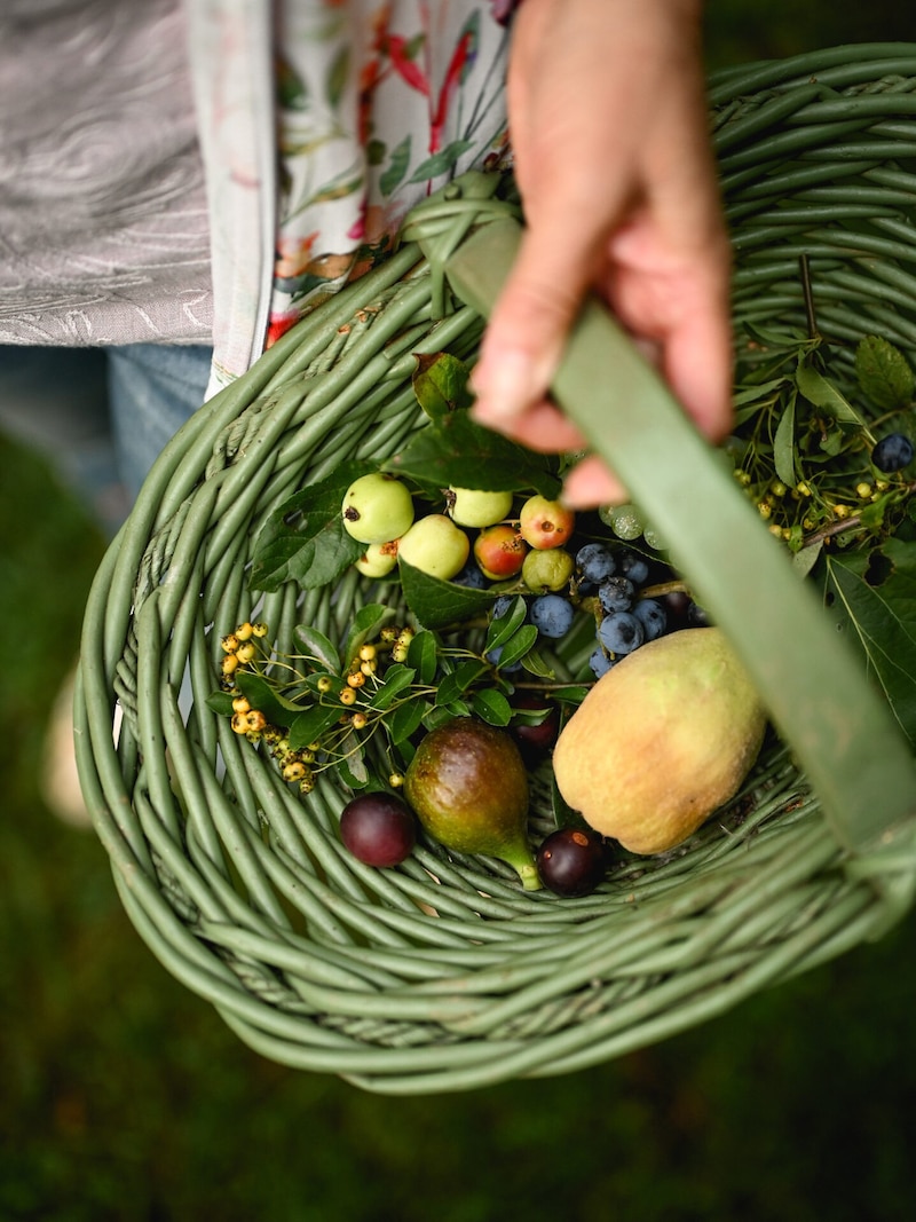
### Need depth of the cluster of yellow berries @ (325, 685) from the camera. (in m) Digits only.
0.513

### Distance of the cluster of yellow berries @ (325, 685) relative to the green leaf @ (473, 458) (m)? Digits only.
0.101

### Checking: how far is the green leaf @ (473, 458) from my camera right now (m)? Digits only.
0.498

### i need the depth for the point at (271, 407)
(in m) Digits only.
0.501

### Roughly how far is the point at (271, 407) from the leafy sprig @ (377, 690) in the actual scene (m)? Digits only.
0.114

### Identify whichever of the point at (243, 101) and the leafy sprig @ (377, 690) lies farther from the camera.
leafy sprig @ (377, 690)

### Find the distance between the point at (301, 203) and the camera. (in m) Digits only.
0.449

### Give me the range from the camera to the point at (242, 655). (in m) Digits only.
0.507

